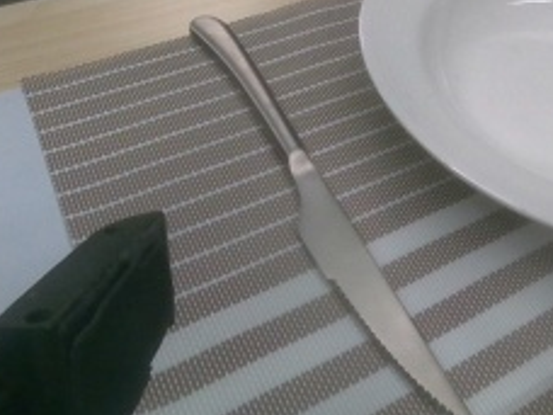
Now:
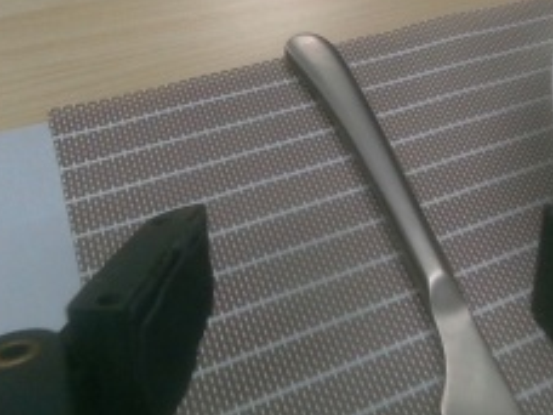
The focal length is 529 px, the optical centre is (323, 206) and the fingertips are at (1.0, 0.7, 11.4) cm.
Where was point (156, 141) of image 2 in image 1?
[100, 92]
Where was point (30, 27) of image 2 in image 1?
[3, 36]
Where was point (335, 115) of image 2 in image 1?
[227, 67]
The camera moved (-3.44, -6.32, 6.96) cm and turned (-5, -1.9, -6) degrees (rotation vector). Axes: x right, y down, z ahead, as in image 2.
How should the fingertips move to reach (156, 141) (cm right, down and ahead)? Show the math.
Match in image 1: (100, 92)
Lens distortion: small
Corrected for the turn = (100, 92) rotated by (5, 1.9, 6) degrees = (131, 22)
Shift in y = 22 - 141 = -119 px
Pixels from centre = 22 - 206 = -184 px
Depth = (focal length * move down - pixels from centre * move ahead) / shift = (529 * (-6.32) - (-184) * 6.96) / (-119) = (-3343.28 - (-1280.64)) / (-119) = -2062.64 / (-119) = 17.3 cm
Right of the camera = (x - centre x) * depth / focal length = (156 - 323) * 17.3 / 529 = -5.5 cm
Down from the camera = (y - centre y) * depth / focal length = (141 - 206) * 17.3 / 529 = -2.1 cm
From the fingertips = (right, down, depth) - fingertips = (-5.5, -2.1, 17.3) - (1.0, 0.7, 11.4) = (-6.5, -2.8, 5.9) cm
Between the fingers? no
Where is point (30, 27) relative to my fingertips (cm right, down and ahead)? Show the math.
Match in image 1: (3, 36)
Lens distortion: small
Corrected for the turn = (3, 36) rotated by (5, 1.9, 6) degrees = (38, -45)
Shift in y = -45 - 27 = -72 px
Pixels from centre = -45 - 206 = -251 px
Depth = (focal length * move down - pixels from centre * move ahead) / shift = (529 * (-6.32) - (-251) * 6.96) / (-72) = (-3343.28 - (-1746.96)) / (-72) = -1596.32 / (-72) = 22.2 cm
Right of the camera ~ -12.5 cm
Down from the camera ~ -7.6 cm
From the fingertips = (right, down, depth) - fingertips = (-12.5, -7.6, 22.2) - (1.0, 0.7, 11.4) = (-13.5, -8.3, 10.8) cm
Between the fingers? no
